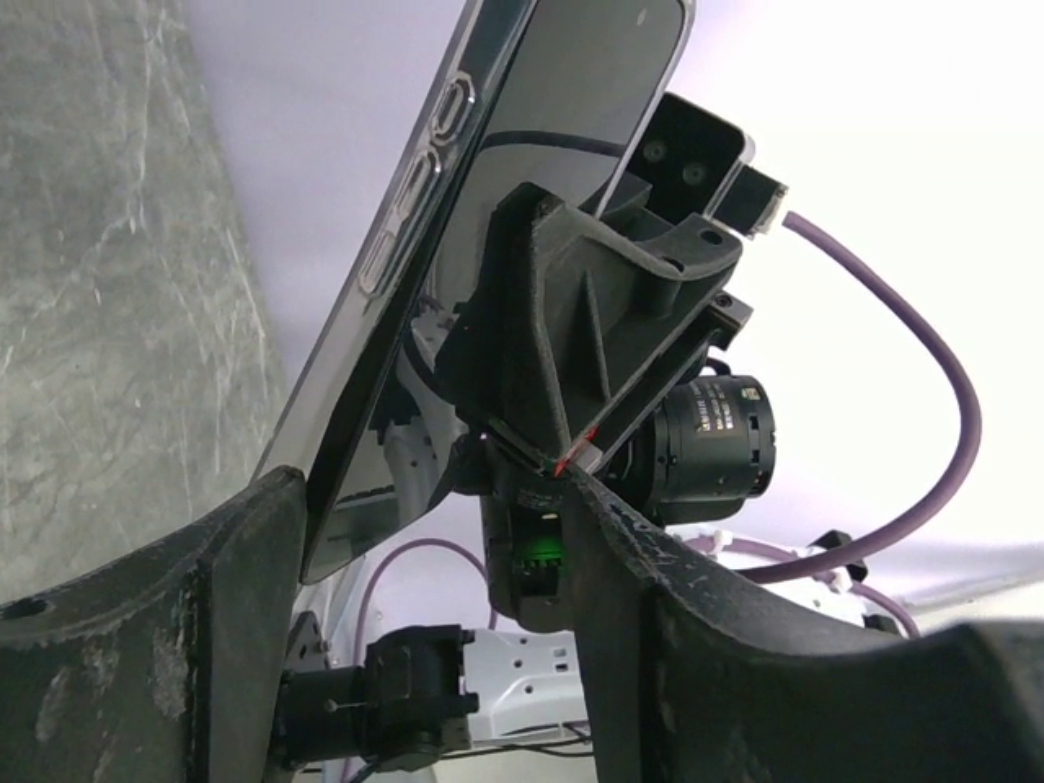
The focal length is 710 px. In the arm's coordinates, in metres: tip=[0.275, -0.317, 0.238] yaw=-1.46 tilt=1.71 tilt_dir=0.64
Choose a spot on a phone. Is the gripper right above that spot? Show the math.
Phone: pixel (555, 72)
Where the gripper would land: (347, 499)
Gap right in the picture: about -0.071 m (measured parallel to the ground, though from here the point appears right of the landing spot)
Gap up in the picture: about -0.002 m
Picture right, in the arm's axes = (cos(yaw), sin(yaw)) = (cos(-1.46), sin(-1.46)) = (0.111, -0.994)
Picture up, in the arm's axes = (-sin(yaw), cos(yaw)) = (0.994, 0.111)
Move = gap right * picture right + gap up * picture up = -0.071 * (0.111, -0.994) + (-0.002) * (0.994, 0.111) = (-0.010, 0.070) m
Target = tip + move = (0.275, -0.317) + (-0.010, 0.070) = (0.265, -0.247) m
Distance to move = sqrt((-0.010)^2 + 0.070^2) = 0.071 m
Lined up (within 0.02 m)? 0.071 >= 0.02, so no
